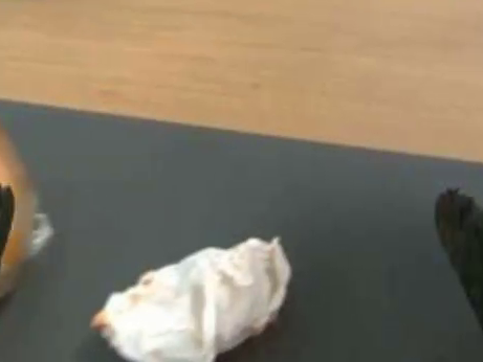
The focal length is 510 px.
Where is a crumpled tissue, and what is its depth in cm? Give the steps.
Position in the image: (197, 307)
Edges: (121, 356), (285, 254)
Span in pixels = sqrt((285 - 121)^2 + (356 - 254)^2) = 193 px
True span: about 7.8 cm
Distance from the camera = focal length * true span / span in pixels = 510 * 7.8 / 193 = 20.6 cm
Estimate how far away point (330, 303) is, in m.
0.237
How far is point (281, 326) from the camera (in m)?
0.227
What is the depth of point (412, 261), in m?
0.260
